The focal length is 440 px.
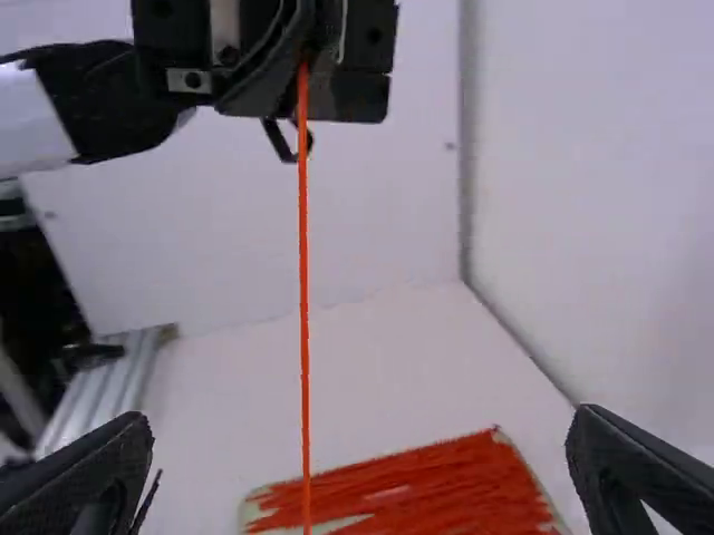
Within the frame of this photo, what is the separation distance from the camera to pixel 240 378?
30.45 inches

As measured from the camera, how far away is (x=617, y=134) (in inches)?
19.91

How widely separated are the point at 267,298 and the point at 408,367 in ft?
1.083

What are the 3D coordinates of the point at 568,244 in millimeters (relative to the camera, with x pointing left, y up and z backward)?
(-304, 41, -631)

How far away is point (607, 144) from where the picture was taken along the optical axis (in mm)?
523

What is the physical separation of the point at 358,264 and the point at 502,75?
17.24 inches

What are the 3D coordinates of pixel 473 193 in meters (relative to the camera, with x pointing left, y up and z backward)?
(-0.235, 0.162, -0.892)

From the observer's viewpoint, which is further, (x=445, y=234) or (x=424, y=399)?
(x=445, y=234)

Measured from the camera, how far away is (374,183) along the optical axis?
84.6 centimetres

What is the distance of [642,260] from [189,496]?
64.4 centimetres

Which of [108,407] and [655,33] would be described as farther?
[108,407]

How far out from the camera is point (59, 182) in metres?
0.721

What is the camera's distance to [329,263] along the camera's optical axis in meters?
0.901

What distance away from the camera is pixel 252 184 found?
2.602 ft

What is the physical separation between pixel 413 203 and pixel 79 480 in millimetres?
847

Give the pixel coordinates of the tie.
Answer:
(302,291)

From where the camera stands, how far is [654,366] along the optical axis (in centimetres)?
51.5
